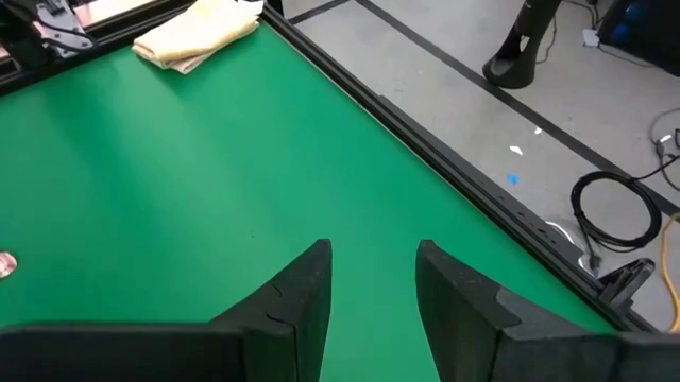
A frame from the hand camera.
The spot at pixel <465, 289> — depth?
Depth: 2.8 inches.
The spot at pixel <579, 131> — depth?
Depth: 62.8 inches.
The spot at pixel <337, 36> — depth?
Depth: 79.1 inches.
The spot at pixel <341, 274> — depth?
Depth: 15.1 inches.
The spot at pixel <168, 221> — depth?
Depth: 16.6 inches.
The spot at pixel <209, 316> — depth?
Depth: 14.2 inches.
